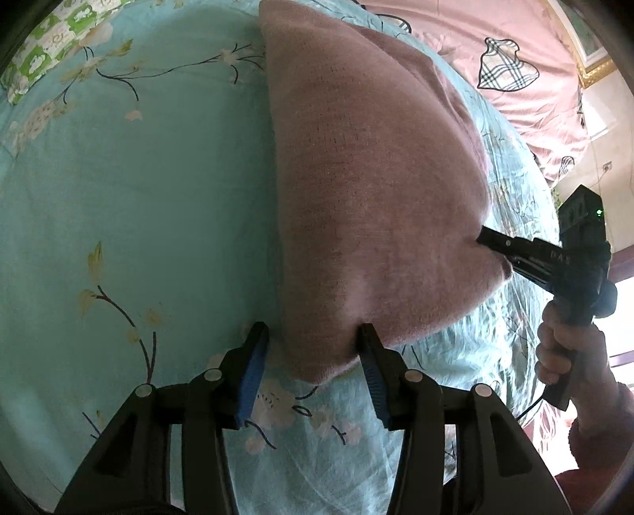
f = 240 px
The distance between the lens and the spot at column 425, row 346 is 0.153 m.
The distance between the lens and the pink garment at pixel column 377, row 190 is 0.109 m.
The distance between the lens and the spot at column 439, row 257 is 0.136 m.
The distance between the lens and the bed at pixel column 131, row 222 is 0.097 m.
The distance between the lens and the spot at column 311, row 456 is 0.103 m.
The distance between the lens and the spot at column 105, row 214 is 0.091 m.
